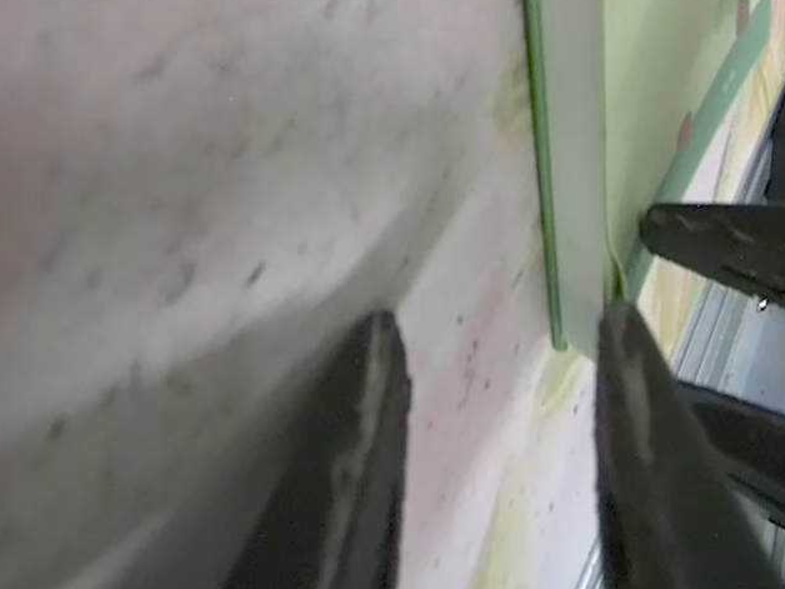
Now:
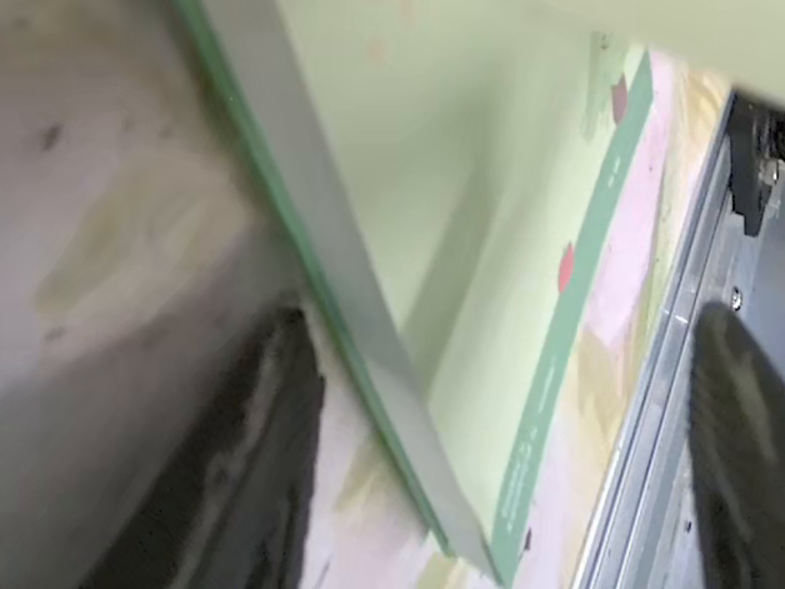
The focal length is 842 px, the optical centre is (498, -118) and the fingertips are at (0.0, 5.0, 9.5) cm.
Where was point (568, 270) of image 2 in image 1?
[686, 135]
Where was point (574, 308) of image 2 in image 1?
[686, 171]
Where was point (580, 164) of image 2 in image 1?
[710, 52]
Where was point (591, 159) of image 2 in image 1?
[716, 54]
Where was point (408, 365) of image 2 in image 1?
[603, 118]
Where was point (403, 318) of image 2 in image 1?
[610, 79]
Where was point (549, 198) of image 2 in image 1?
[691, 65]
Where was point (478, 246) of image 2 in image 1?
[651, 66]
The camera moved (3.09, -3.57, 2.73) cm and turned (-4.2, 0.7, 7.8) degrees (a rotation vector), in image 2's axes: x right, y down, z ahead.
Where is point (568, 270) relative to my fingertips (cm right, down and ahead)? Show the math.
In image 1: (686, 135)
Lens distortion: small
Without the rotation = (686, 135) rotated by (4.2, -0.7, -7.8) degrees = (700, 42)
Shift in y = 42 - 270 = -228 px
Pixels from centre = 42 - (-118) = 160 px
Depth = (focal length * move down - pixels from centre * move ahead) / shift = (842 * (-3.57) - 160 * 2.73) / (-228) = (-3005.94 - 436.8) / (-228) = -3442.74 / (-228) = 15.1 cm
Right of the camera ~ 1.3 cm
Down from the camera ~ 6.5 cm
Offset = (right, down, depth) - fingertips = (1.3, 6.5, 15.1) - (0.0, 5.0, 9.5) = (1.3, 1.5, 5.6) cm
Would the fingertips close on that exact spot? no
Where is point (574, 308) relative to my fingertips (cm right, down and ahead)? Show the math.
In image 1: (686, 171)
Lens distortion: small
Without the rotation = (686, 171) rotated by (4.2, -0.7, -7.8) degrees = (704, 76)
Shift in y = 76 - 308 = -232 px
Pixels from centre = 76 - (-118) = 194 px
Depth = (focal length * move down - pixels from centre * move ahead) / shift = (842 * (-3.57) - 194 * 2.73) / (-232) = (-3005.94 - 529.62) / (-232) = -3535.56 / (-232) = 15.2 cm
Right of the camera ~ 1.4 cm
Down from the camera ~ 7.3 cm
Offset = (right, down, depth) - fingertips = (1.4, 7.3, 15.2) - (0.0, 5.0, 9.5) = (1.4, 2.3, 5.7) cm
Would the fingertips close on that exact spot? no
